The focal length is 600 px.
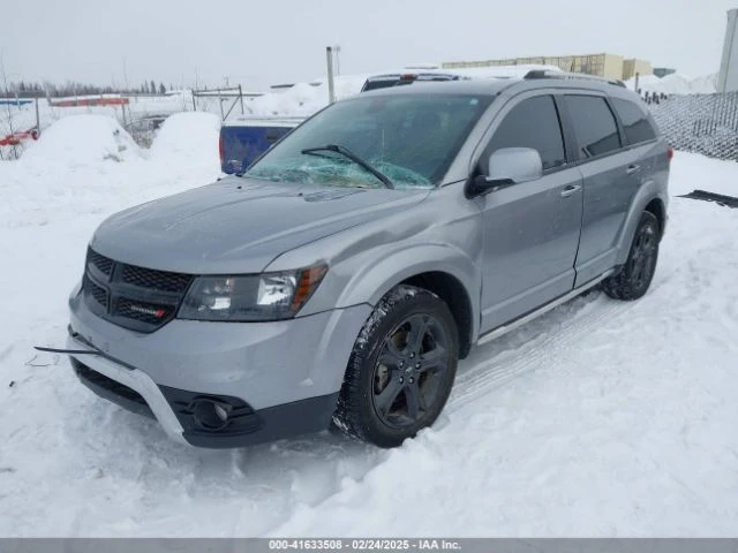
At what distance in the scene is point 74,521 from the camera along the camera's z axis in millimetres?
2551

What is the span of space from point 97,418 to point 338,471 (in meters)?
1.45

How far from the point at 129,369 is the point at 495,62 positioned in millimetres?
57531

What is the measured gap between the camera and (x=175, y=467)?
116 inches

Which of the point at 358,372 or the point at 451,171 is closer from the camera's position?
the point at 358,372

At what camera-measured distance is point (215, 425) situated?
100 inches

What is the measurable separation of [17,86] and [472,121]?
88.8 ft

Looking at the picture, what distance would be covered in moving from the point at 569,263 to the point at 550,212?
491 mm

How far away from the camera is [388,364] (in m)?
2.87

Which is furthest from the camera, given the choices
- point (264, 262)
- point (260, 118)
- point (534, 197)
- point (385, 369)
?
point (260, 118)

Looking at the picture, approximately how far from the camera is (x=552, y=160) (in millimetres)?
3850

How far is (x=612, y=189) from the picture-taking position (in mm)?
4402

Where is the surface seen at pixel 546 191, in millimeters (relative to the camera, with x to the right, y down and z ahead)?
(1085, -519, 3680)

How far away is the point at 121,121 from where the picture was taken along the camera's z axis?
2758 centimetres

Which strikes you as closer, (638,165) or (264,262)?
(264,262)

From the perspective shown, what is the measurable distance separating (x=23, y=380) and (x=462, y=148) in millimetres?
3064

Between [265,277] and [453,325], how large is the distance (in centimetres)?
116

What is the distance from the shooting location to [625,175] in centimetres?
455

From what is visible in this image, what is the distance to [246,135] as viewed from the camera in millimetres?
7785

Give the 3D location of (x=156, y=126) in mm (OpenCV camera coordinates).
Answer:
(-9529, -6740, 26891)

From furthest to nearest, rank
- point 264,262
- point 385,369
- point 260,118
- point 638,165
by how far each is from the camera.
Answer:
point 260,118, point 638,165, point 385,369, point 264,262

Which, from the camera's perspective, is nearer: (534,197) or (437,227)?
(437,227)

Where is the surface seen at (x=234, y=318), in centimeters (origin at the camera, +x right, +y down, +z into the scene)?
(-55, 17, 246)
